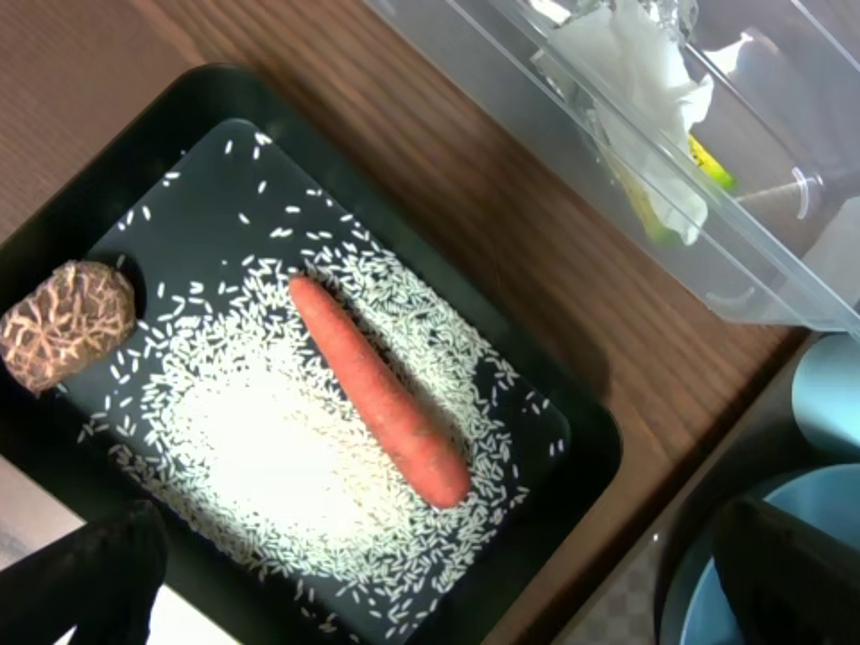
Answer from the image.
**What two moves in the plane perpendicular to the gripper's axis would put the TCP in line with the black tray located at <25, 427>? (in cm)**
left: 18.8 centimetres, down: 8.5 centimetres

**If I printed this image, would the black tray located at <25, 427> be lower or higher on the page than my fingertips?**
higher

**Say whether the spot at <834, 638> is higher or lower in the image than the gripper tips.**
lower

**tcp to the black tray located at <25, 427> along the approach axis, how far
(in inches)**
5.6 inches

